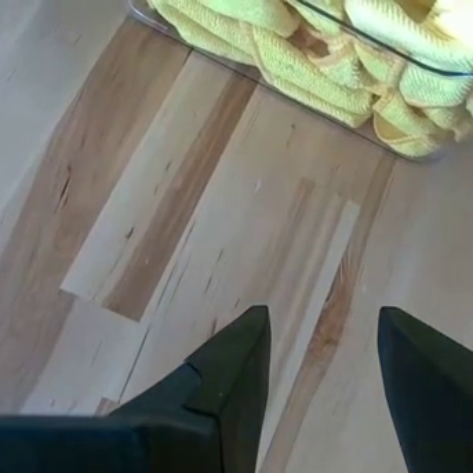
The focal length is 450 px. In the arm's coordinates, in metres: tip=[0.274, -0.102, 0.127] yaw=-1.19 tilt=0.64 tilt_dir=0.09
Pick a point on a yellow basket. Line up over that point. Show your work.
Yellow basket: at (424, 138)
Going straight down, the gripper lands at: (256, 353)
Error right in the image ≈ 0.089 m
Error up in the image ≈ 0.116 m
Image right, in the arm's axes = (cos(yaw), sin(yaw)) = (cos(-1.19), sin(-1.19)) = (0.372, -0.928)
Image up, in the arm's axes = (-sin(yaw), cos(yaw)) = (0.928, 0.372)
Move = error right × image right + error up × image up = 0.089 × (0.372, -0.928) + 0.116 × (0.928, 0.372) = (0.141, -0.039) m
Goal = tip + move = (0.274, -0.102) + (0.141, -0.039) = (0.415, -0.141) m
Length of the move = √(0.141² + (-0.039)²) = 0.146 m
Already lined up (within 0.02 m)? 0.146 ≥ 0.02, so no
